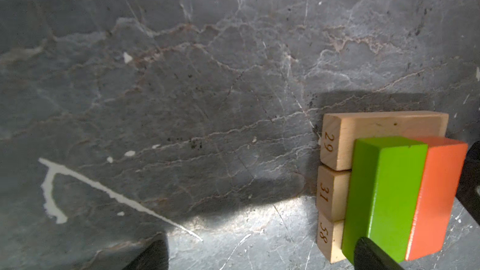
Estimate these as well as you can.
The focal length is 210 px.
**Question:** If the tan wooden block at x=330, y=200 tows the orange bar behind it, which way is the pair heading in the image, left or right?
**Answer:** left

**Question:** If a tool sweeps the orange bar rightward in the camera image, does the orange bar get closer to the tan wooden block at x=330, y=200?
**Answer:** no

